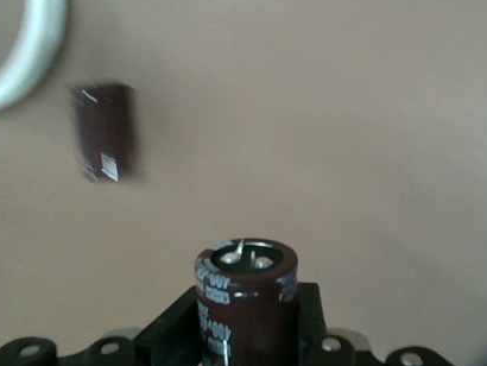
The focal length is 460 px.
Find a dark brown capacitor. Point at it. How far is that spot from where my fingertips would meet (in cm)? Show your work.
Where the fingertips would meet: pixel (249, 324), depth: about 16.4 cm
Dark brown capacitor: pixel (245, 316), depth: about 12.4 cm
Forward = object depth - fingertip depth = 12.4 - 16.4 = -4.0 cm
Right of the fingertips: about 0.1 cm
Down from the fingertips: about -1.7 cm
Straight-line distance = sqrt(forward^2 + right^2 + down^2) = sqrt((-4.0)^2 + 0.1^2 + (-1.7)^2) = 4.3 cm
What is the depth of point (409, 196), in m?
0.305
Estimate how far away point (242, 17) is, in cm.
28.7
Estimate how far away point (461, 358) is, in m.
0.329
